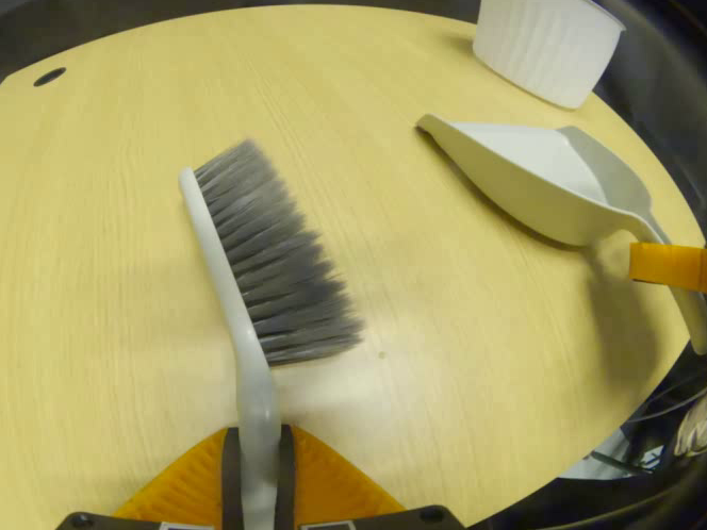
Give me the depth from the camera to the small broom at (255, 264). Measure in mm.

155 millimetres

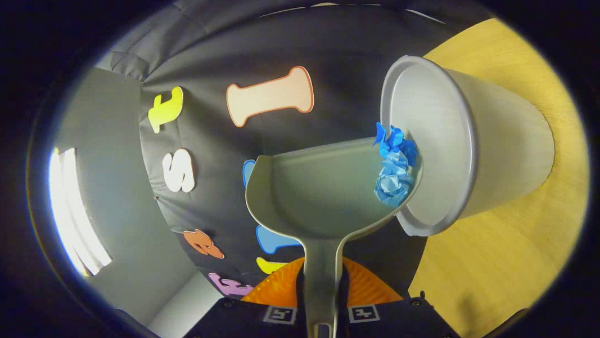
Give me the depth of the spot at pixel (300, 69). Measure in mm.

475 millimetres

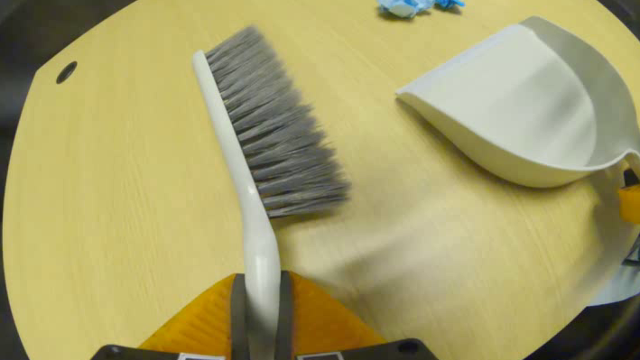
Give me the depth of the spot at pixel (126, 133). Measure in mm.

257 millimetres

